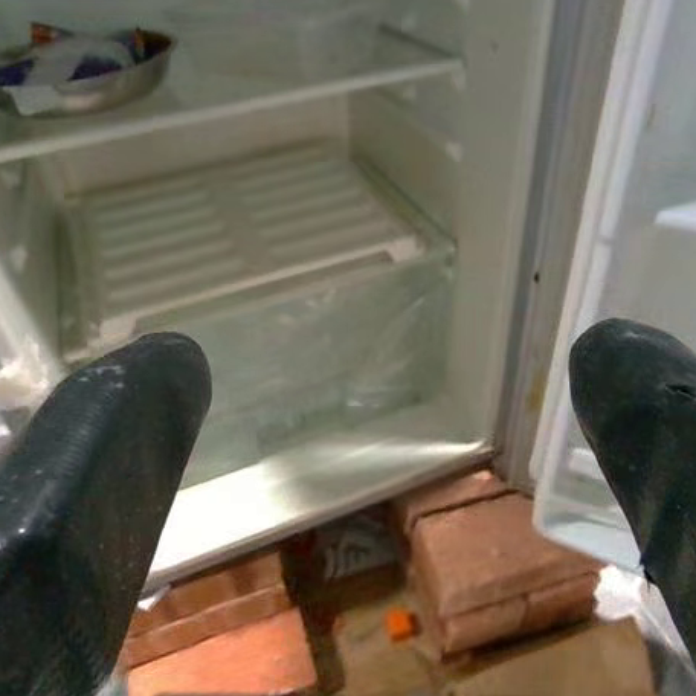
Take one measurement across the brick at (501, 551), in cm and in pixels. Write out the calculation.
Real span ≈ 10.5 cm
Edges: (488, 501), (514, 595)
Span in the image = √((514 - 488)² + (595 - 501)²) = 98 px
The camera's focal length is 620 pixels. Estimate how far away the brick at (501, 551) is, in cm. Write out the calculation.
Depth = focal length × real span / span in the image = 620 × 10.5 / 98 = 66.4 cm
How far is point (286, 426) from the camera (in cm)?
70.1
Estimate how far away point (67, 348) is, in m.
0.522
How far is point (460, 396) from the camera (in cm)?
73.2
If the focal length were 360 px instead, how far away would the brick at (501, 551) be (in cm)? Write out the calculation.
Depth = focal length × real span / span in the image = 360 × 10.5 / 98 = 38.6 cm
